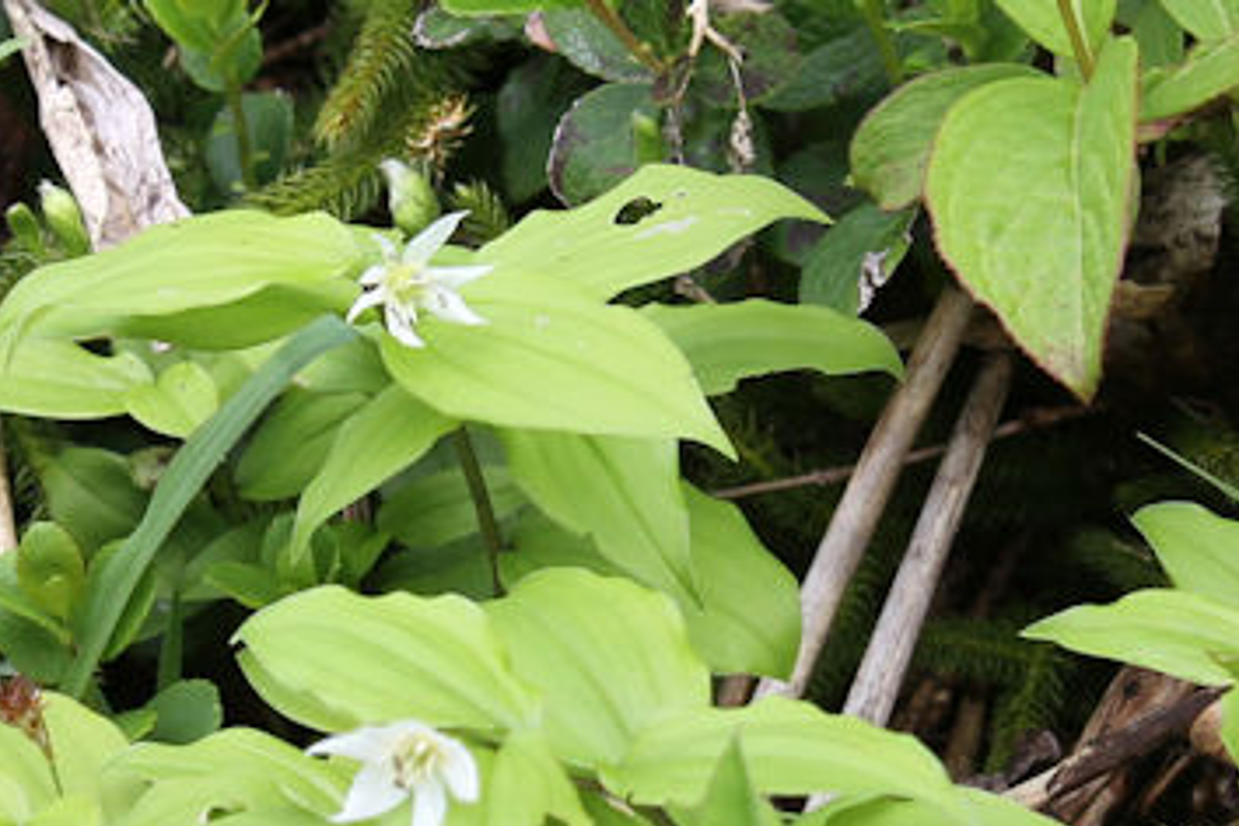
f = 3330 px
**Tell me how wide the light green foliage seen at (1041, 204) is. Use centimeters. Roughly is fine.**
4 cm

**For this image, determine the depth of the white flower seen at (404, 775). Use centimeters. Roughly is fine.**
50 cm

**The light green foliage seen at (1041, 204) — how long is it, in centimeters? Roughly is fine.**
7 cm

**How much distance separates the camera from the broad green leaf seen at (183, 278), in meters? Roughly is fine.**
0.58 m

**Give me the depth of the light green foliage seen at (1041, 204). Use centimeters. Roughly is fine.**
62 cm

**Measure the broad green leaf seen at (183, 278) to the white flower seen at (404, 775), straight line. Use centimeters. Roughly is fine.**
13 cm

